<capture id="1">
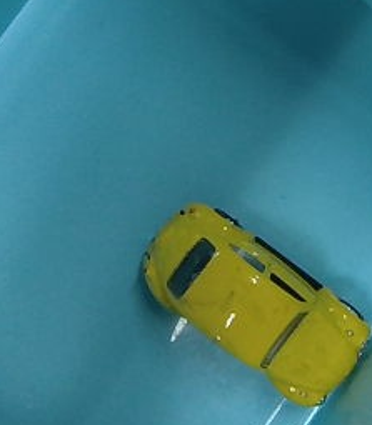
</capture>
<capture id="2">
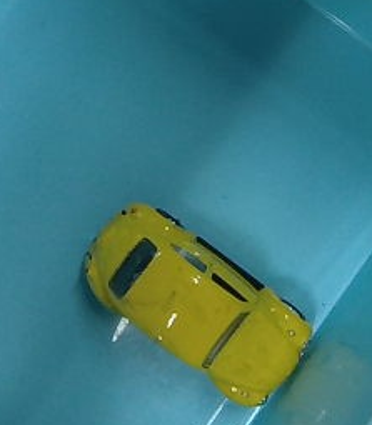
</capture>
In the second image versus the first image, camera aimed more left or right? Right.
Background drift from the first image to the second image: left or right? Left.
